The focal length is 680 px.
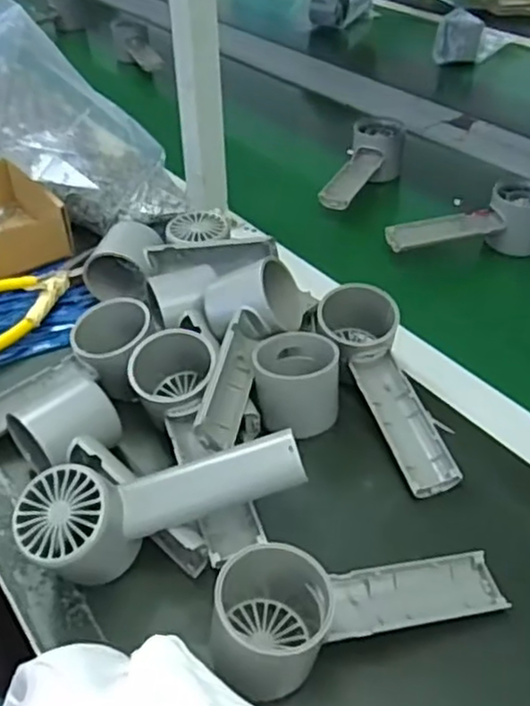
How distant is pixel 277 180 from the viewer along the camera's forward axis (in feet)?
2.840

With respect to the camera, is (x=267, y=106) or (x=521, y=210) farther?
(x=267, y=106)

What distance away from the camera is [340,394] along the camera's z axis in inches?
18.93

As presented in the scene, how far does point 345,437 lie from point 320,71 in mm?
627

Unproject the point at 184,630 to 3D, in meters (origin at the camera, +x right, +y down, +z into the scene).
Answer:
(-0.044, 0.151, 0.377)

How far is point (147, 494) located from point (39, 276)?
0.292 meters

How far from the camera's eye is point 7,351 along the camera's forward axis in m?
0.544

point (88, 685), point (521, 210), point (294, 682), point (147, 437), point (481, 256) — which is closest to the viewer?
point (88, 685)

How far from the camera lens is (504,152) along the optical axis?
2.638 ft

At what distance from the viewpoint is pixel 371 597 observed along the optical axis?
367mm

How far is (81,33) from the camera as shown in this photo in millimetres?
1252

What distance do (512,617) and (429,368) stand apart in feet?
0.593

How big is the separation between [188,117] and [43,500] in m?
0.396

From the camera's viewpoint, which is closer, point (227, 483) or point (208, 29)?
point (227, 483)

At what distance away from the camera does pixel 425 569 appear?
0.379m

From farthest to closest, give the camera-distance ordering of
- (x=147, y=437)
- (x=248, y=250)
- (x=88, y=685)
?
(x=248, y=250) → (x=147, y=437) → (x=88, y=685)

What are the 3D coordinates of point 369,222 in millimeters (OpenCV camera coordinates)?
(120, -150, 772)

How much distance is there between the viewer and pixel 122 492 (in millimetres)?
380

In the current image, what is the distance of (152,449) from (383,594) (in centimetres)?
19.0

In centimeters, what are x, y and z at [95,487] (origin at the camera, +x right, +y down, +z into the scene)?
(-9.1, 7.2, 36.9)

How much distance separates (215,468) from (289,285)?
174 mm

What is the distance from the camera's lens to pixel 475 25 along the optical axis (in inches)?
40.21
